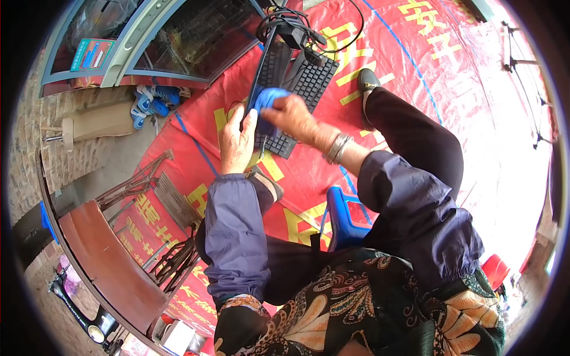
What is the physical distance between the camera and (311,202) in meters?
0.789

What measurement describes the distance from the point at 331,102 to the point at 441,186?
0.551m

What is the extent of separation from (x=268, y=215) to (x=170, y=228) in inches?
31.99

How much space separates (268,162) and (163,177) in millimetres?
596

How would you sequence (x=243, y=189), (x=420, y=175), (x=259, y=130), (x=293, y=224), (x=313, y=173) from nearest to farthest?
(x=420, y=175) → (x=243, y=189) → (x=259, y=130) → (x=313, y=173) → (x=293, y=224)

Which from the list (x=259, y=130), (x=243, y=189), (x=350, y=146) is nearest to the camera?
(x=350, y=146)

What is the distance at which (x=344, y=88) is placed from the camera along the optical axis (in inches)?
23.87

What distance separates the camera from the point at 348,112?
0.632 m

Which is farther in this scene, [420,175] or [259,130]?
[259,130]

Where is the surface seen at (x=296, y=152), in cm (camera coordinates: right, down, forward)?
(3.4, -11.6, 72.6)

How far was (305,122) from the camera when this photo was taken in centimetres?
28.9

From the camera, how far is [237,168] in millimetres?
296

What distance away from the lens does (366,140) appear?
661mm

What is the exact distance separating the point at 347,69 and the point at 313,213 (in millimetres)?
624

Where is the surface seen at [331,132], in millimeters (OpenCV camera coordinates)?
(70, -76, 276)

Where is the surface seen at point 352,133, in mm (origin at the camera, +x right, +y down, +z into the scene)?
(250, -183, 656)

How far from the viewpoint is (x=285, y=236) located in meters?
0.858

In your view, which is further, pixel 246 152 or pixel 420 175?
pixel 246 152

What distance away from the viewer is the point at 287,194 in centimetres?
79.6

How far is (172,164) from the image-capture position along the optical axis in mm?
854

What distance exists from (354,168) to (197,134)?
0.741 meters

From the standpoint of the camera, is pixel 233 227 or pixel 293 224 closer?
pixel 233 227

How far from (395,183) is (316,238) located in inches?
9.81
